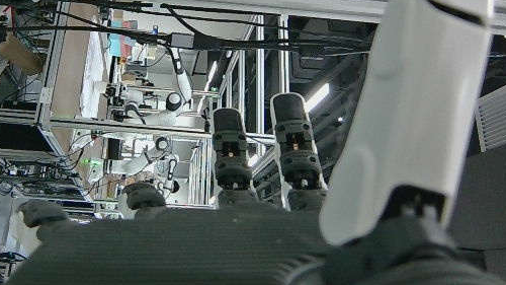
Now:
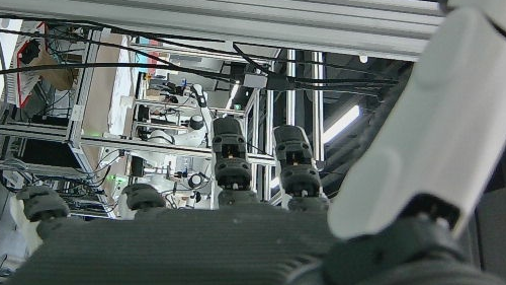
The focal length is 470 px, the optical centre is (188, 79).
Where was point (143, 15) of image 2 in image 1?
out of view
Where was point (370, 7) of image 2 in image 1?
out of view
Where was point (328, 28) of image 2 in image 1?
out of view
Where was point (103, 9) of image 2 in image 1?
out of view
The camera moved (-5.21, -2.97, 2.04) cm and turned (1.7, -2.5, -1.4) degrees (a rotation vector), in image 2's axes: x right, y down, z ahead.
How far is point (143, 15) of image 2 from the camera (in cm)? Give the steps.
In image 1: out of view, so can't triangulate
Depth ≈ 47.9 cm
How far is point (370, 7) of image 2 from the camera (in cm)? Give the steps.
In image 1: out of view, so can't triangulate
Depth ≈ 50.1 cm
